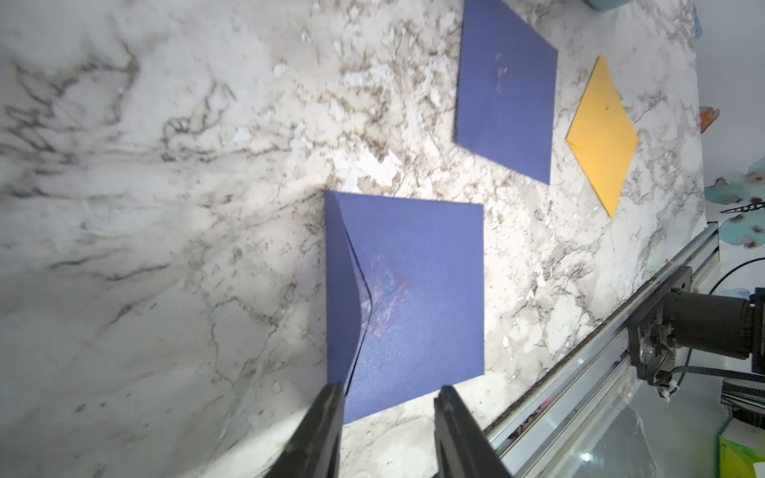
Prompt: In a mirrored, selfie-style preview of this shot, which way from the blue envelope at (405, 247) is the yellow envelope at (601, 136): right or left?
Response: left

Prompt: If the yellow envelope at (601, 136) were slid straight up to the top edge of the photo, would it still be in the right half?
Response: yes

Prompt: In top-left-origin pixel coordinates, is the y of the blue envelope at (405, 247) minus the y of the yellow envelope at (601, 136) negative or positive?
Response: positive

